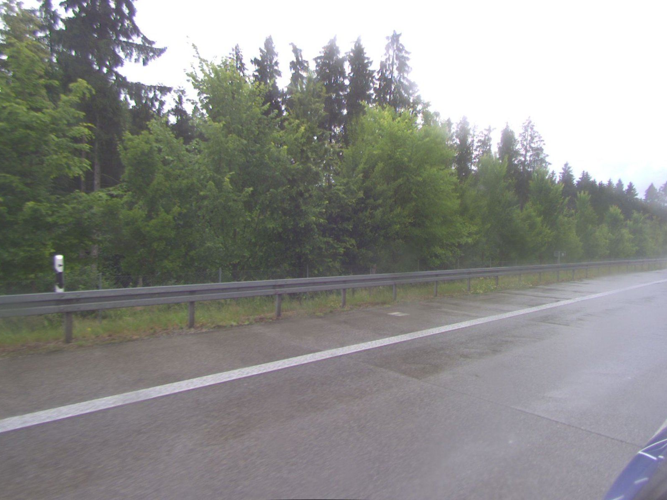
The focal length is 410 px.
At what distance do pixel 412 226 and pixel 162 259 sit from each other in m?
9.64

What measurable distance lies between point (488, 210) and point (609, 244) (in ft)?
66.9

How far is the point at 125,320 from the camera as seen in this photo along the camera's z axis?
789 centimetres

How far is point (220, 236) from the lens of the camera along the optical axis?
35.3ft

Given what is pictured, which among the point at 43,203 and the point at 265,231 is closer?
the point at 43,203

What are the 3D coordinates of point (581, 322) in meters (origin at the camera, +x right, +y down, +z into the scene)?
(4.77, 1.33, 8.17)

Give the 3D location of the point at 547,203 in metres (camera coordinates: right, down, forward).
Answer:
(13.39, -2.80, 26.36)

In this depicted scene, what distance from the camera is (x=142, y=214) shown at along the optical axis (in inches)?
376

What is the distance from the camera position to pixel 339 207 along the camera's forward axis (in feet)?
43.0

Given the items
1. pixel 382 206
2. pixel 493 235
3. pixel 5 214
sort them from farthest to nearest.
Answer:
1. pixel 493 235
2. pixel 382 206
3. pixel 5 214

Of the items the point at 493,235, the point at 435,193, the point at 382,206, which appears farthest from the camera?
the point at 493,235

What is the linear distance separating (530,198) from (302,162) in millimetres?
18356

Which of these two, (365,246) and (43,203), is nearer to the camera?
(43,203)

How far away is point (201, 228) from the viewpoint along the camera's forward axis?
10853mm

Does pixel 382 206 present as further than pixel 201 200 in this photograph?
Yes

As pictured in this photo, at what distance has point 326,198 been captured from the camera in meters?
12.6

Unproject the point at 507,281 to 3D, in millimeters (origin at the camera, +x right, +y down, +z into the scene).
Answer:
(7594, 1304, 18462)

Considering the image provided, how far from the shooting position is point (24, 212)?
27.8ft

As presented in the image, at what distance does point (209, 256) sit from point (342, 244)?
4.85 m

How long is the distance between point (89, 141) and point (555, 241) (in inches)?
1031

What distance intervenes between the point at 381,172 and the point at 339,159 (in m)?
2.14

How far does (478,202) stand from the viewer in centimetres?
2041

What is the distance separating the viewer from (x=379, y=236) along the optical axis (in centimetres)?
1490
